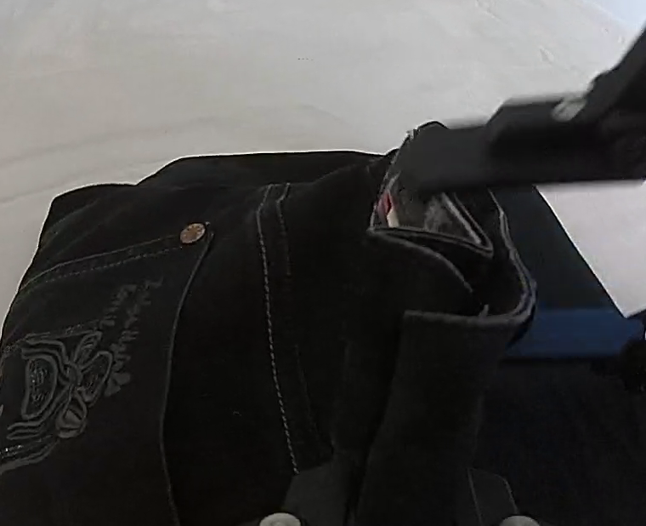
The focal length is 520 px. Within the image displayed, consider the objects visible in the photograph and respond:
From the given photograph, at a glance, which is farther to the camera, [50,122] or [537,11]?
[537,11]

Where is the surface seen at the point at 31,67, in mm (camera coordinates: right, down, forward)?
(-295, -193, 438)

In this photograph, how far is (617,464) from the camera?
0.182 m

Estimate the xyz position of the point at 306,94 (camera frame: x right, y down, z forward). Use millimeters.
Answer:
(-16, -136, 410)

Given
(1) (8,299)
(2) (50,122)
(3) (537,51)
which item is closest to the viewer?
(1) (8,299)

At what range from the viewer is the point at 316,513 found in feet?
0.275

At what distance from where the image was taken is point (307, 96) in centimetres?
40.6

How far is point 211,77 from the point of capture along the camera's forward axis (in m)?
0.421

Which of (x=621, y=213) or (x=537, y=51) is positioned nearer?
(x=621, y=213)

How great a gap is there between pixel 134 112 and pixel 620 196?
38.1 centimetres

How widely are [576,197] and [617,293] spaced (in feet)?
0.294

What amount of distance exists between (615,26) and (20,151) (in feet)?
2.303

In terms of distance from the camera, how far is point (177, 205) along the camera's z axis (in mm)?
259

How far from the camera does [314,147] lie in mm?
360

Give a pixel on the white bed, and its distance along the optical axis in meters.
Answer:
(227,60), 0.441 meters

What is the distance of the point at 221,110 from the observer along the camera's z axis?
0.386 meters

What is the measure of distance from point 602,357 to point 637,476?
3.05 inches

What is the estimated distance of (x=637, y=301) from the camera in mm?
282
